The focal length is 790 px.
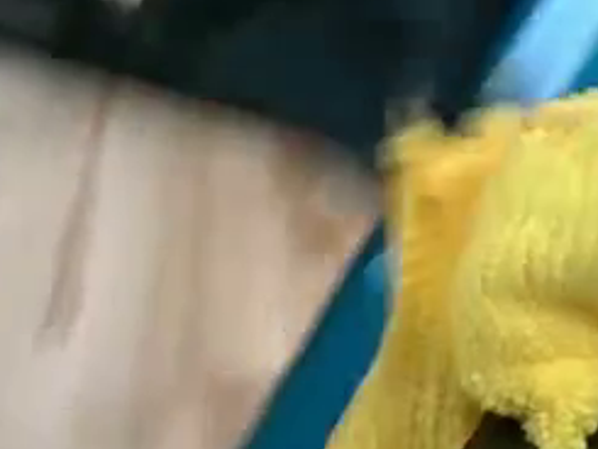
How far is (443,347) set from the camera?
0.10m

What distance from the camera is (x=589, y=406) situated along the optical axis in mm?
83

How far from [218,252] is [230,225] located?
0.80 inches

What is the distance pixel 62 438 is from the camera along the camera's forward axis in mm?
311

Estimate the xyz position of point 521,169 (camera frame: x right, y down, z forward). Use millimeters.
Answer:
(28, -7, 99)

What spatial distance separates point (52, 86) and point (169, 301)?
0.14m

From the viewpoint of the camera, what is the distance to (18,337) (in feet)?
1.10

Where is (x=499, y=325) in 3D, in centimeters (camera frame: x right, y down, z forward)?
(2.3, 1.2, 9.1)

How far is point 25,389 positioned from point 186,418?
0.194 feet

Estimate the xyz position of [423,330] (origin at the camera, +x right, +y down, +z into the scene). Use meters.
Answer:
(0.016, 0.014, 0.103)

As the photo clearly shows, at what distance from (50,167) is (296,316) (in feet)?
0.43

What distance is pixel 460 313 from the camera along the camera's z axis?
0.318 ft

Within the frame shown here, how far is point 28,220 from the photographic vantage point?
1.233 ft

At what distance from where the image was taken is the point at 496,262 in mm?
94

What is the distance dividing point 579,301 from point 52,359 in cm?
27.7

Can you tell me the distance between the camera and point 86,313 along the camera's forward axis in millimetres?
352

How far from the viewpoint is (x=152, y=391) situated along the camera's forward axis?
337mm

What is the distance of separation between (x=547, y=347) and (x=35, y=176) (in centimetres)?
34.0
